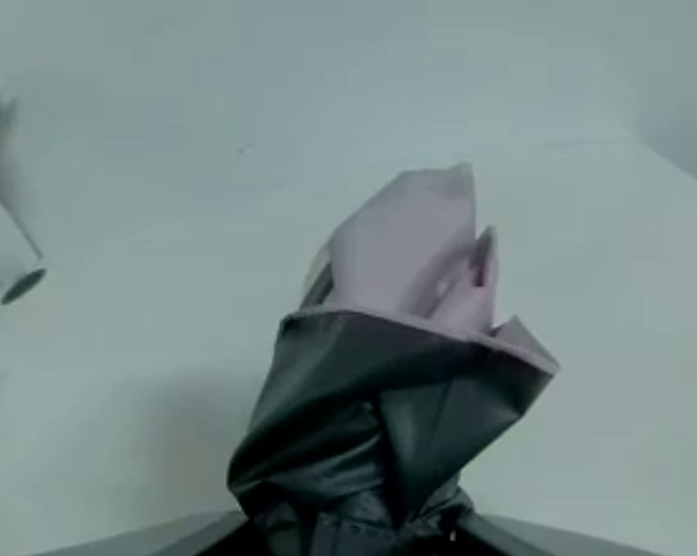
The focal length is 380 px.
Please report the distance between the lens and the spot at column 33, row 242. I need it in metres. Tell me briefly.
Around 0.443 metres.
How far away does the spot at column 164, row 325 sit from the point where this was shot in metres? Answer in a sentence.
The camera is 0.243 metres from the spot at column 164, row 325.
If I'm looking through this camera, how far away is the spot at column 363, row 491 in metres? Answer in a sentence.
That's 0.082 metres.
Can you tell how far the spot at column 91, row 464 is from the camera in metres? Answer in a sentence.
It's 0.159 metres away.
